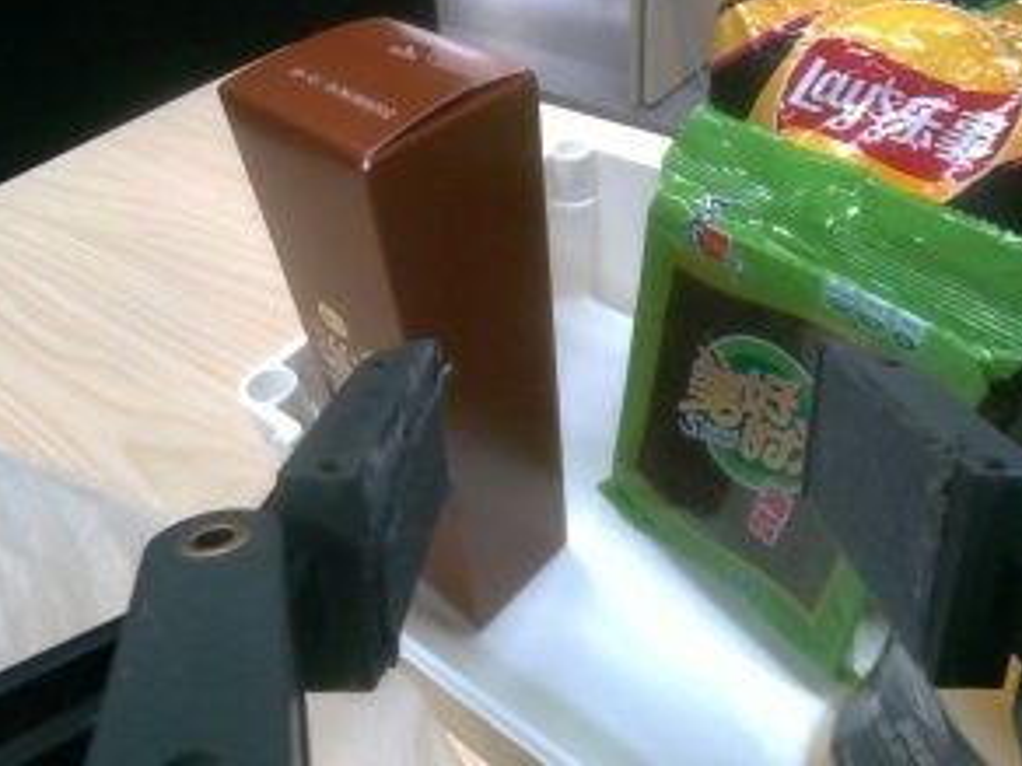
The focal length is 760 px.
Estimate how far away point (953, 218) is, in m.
0.173
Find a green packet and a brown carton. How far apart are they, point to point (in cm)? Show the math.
Green packet: at (799, 253), depth: about 19.9 cm
Brown carton: at (383, 117), depth: about 15.0 cm
Difference across the image: about 10.0 cm
Depth difference = 19.9 - 15.0 = 4.9 cm
Distance = sqrt(difference across the image^2 + depth difference^2) = sqrt(10.0^2 + 4.9^2) = 11.1 cm
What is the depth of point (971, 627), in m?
0.074
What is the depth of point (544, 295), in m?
0.205
